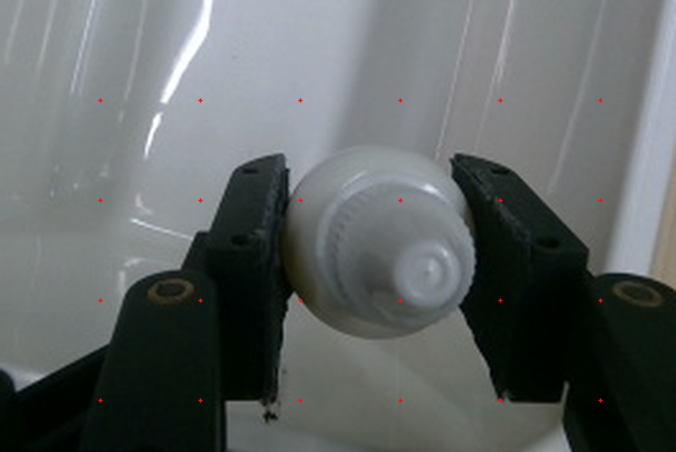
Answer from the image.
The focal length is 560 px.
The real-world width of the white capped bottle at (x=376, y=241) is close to 3 centimetres.
